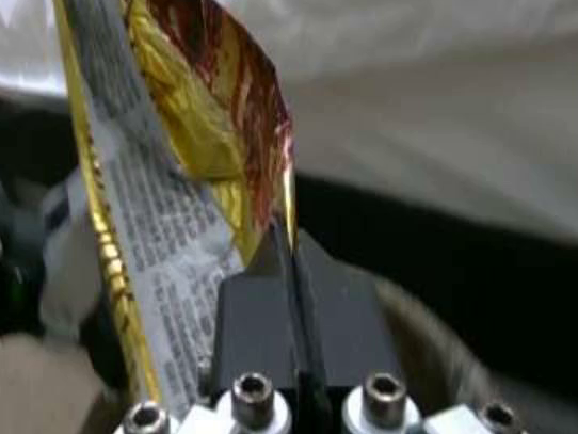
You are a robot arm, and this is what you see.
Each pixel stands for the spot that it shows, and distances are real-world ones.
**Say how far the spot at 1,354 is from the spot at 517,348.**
30.8 in

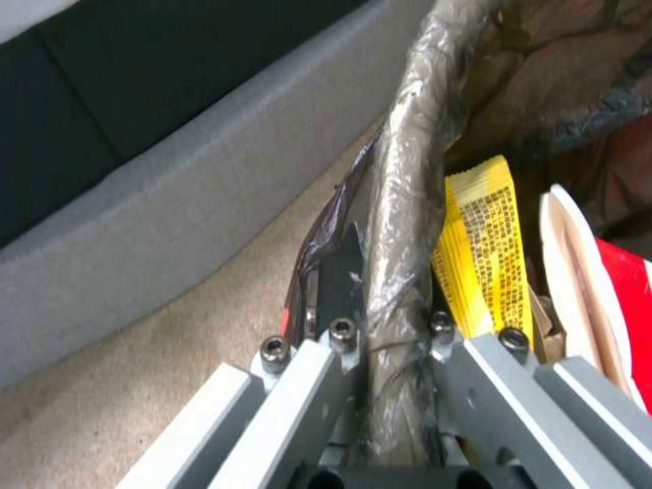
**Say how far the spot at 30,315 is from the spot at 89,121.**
8.4 in

